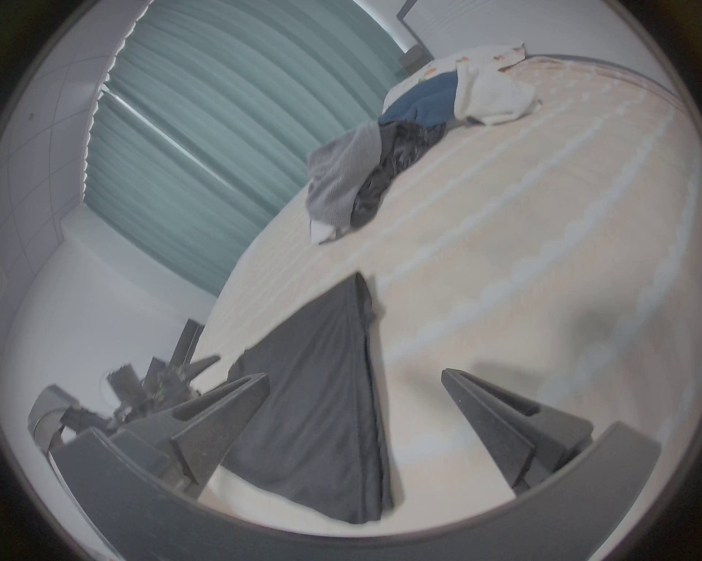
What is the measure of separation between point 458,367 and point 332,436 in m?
0.114

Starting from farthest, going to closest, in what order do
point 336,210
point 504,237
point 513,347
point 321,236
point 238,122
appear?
point 238,122
point 321,236
point 336,210
point 504,237
point 513,347

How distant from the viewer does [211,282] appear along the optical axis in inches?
85.75

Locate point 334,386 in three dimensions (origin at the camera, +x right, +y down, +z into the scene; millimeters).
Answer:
(-14, 94, 156)

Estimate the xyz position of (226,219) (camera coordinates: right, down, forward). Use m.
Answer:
(-1.197, -0.596, 1.591)

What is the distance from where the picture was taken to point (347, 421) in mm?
131

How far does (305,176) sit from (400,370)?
5.262ft

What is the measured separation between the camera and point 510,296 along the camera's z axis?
0.350ft

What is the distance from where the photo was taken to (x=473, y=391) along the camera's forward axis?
0.064m

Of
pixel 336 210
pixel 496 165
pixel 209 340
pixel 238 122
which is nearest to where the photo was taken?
pixel 496 165

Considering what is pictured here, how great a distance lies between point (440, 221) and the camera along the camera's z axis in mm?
189

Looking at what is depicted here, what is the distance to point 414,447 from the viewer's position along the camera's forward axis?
0.096 meters

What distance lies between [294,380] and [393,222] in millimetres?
229

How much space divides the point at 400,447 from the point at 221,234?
7.185 feet

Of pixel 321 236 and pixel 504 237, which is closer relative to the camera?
pixel 504 237

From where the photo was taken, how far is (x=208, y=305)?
2.261m

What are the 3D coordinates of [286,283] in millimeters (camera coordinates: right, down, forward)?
(-135, 6, 391)

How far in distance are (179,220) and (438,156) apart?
2327 millimetres

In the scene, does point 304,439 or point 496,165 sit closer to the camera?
point 304,439

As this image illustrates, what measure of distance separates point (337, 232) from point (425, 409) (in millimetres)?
278

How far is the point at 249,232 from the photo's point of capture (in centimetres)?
172.7

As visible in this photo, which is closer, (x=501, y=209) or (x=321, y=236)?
(x=501, y=209)

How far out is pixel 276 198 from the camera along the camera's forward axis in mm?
1511
